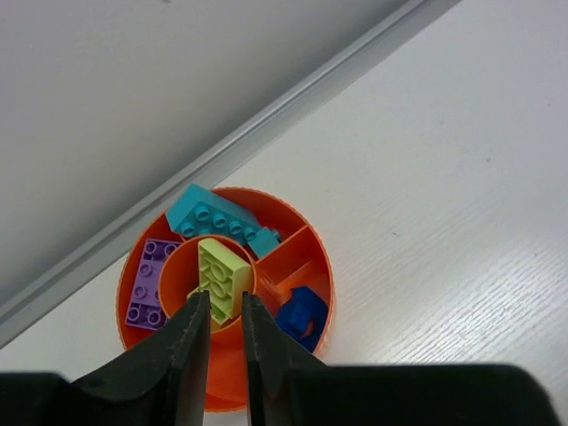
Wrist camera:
Along the tool axis, the lime plastic brick at pixel 223,271 sits beyond the tool tip by 3 in.
The lateral move that lines the hand up with the round orange plastic dish at pixel 298,262 is 2 in right.
For alignment with the blue lego at pixel 305,308, the direction of travel is right.
Along the gripper's pointing direction, the purple plastic brick at pixel 144,313 lies ahead of the fingertips by 3 in.
Along the gripper's pointing direction, the blue lego at pixel 305,308 lies ahead of the fingertips by 3 in.
